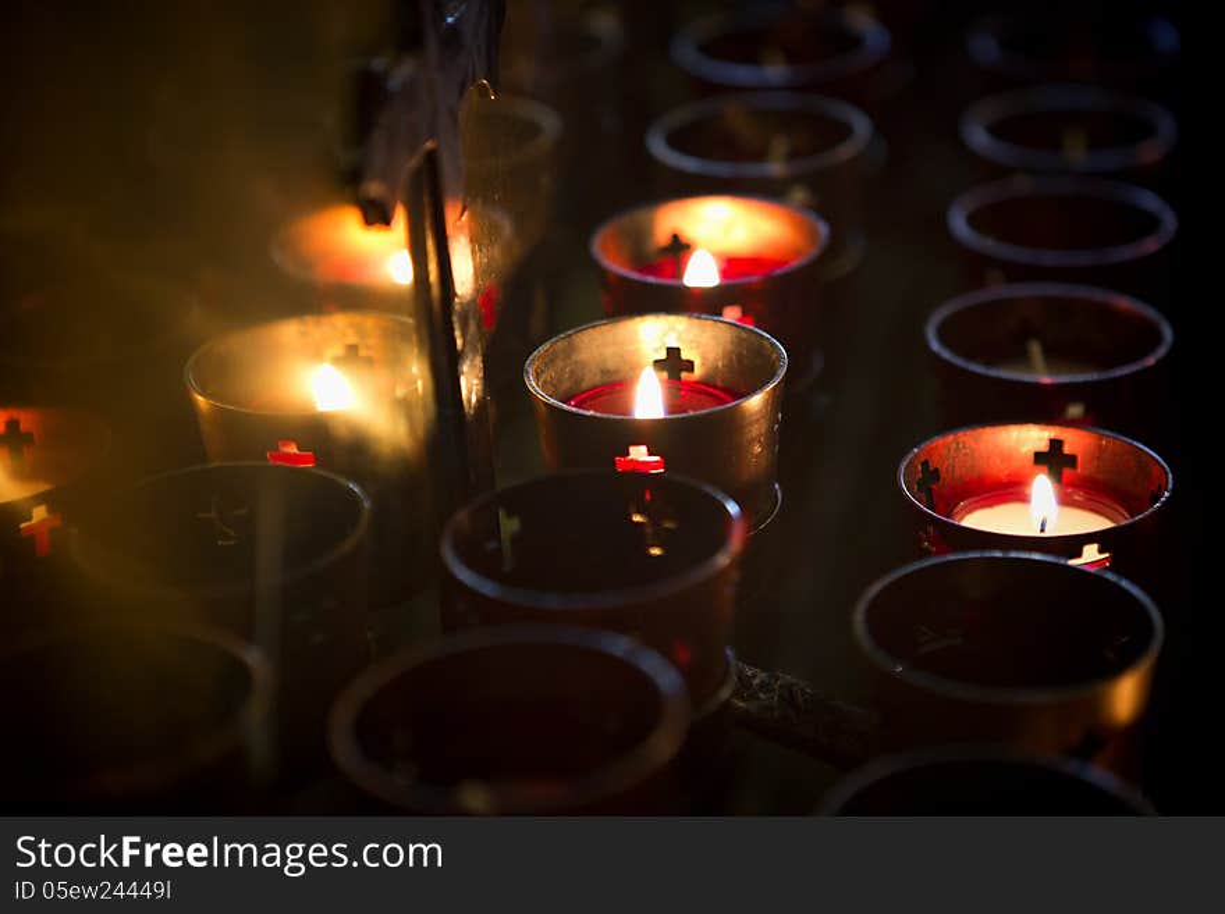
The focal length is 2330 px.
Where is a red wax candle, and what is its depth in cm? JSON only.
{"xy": [671, 391], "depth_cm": 52.0}
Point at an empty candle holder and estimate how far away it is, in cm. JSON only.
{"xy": [514, 726], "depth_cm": 41.0}
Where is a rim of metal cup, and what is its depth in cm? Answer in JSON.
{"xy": [494, 639], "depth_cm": 39.8}
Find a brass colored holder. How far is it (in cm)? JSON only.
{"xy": [1008, 653], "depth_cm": 45.7}
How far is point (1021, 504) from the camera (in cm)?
53.0
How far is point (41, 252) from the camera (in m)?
0.614
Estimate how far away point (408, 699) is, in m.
0.399
